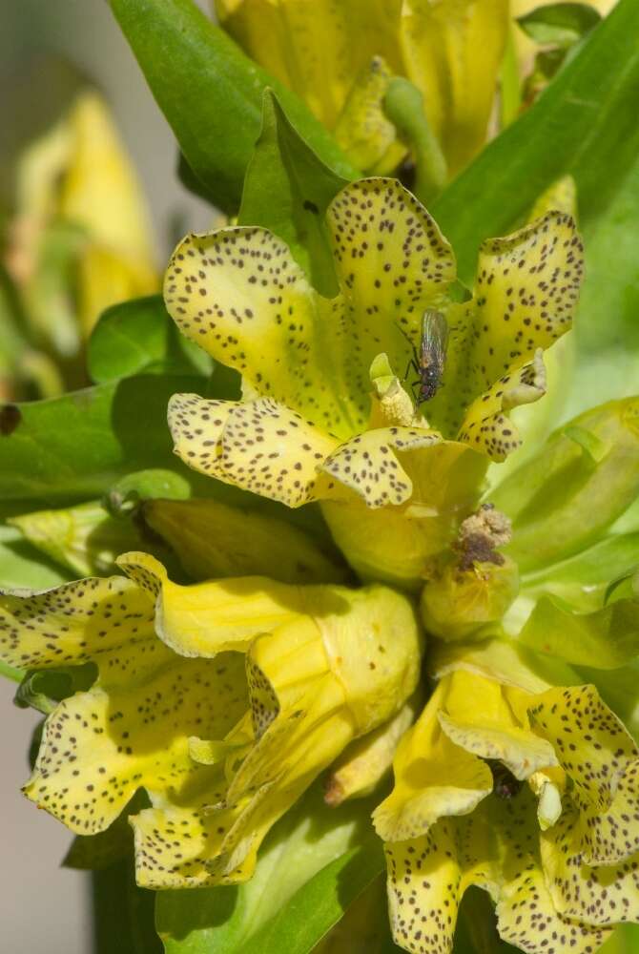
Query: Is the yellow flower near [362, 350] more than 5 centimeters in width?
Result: No
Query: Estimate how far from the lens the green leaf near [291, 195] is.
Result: 12.1 centimeters
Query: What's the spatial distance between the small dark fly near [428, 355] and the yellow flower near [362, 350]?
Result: 0.7 centimeters
